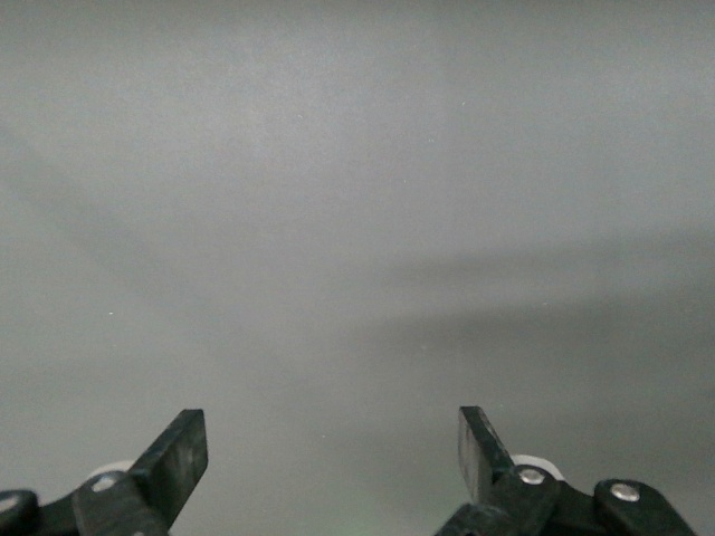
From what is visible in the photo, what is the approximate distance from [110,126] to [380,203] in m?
0.321

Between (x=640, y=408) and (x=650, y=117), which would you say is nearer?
(x=650, y=117)

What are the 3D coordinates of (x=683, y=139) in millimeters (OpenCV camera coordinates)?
(359, -149, 479)

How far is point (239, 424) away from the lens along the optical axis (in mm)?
578

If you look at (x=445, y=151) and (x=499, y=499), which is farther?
(x=445, y=151)

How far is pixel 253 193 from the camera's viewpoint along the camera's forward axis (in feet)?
1.657

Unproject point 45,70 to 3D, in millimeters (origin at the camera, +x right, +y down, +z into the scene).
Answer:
(-351, -225, 478)

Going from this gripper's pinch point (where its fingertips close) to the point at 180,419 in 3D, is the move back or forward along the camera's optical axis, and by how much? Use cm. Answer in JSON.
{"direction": "back", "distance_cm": 2.3}

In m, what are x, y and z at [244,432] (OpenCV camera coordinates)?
(-0.157, 0.215, 0.581)

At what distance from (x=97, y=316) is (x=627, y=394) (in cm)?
68.5

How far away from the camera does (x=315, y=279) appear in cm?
52.8

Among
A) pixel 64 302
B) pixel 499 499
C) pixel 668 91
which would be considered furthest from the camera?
pixel 64 302

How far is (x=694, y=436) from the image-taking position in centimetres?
56.5

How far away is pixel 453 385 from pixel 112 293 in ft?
1.465

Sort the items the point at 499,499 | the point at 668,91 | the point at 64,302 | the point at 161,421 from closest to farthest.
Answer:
the point at 499,499
the point at 668,91
the point at 64,302
the point at 161,421

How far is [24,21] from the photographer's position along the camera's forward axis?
0.467 metres

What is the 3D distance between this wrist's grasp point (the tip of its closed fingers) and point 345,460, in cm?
46.6

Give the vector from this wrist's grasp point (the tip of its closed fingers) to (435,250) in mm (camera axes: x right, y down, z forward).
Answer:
(98, -89, 351)

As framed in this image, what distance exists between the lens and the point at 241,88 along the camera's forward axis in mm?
478

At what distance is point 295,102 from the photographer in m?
0.480

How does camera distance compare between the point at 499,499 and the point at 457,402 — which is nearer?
the point at 499,499

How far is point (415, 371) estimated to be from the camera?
1.815 ft

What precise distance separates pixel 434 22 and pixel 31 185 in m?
0.498

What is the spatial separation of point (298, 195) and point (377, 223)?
0.317 feet

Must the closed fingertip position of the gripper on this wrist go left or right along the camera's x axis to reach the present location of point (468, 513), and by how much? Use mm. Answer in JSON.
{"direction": "right", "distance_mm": 32}

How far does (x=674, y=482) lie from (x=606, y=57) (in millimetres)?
555

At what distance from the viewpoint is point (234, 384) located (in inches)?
22.21
